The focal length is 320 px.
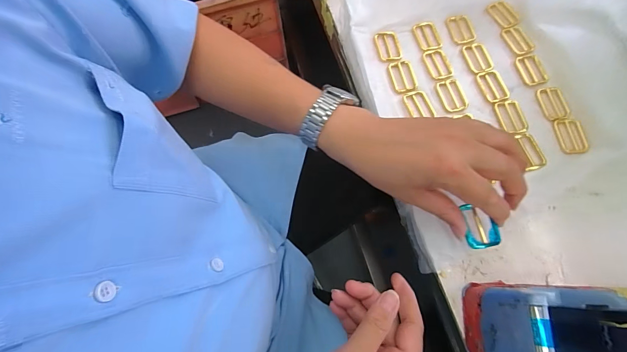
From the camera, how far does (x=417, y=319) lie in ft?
0.971

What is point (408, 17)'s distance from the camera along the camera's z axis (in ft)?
1.419

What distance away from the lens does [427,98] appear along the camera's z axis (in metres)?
0.405

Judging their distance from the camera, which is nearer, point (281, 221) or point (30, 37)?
point (30, 37)

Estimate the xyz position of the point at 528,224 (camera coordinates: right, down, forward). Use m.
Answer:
(0.234, 0.053, 0.350)

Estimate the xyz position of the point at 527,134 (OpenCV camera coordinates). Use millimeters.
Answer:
(253, -49, 381)

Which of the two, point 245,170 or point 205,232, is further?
point 245,170

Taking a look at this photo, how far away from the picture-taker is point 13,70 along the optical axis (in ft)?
0.520

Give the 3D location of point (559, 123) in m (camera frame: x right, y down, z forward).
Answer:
(0.295, -0.063, 0.386)

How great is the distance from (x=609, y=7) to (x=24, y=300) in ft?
2.158

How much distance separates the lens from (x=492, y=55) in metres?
0.426

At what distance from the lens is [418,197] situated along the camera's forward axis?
0.991 ft

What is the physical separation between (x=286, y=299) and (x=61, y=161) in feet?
0.964

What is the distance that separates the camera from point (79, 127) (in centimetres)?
17.9

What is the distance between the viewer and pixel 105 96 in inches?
7.80

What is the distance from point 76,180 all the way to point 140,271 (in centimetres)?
6.5

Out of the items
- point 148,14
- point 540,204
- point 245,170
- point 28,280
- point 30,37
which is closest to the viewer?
point 28,280

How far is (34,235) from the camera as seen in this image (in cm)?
14.9

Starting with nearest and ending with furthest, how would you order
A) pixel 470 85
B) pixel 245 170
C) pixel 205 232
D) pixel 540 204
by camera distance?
pixel 205 232
pixel 540 204
pixel 470 85
pixel 245 170

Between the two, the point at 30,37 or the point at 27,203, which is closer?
the point at 27,203

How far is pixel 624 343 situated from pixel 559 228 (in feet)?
0.394

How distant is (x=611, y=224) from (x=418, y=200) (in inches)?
9.29

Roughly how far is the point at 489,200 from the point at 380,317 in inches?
5.49
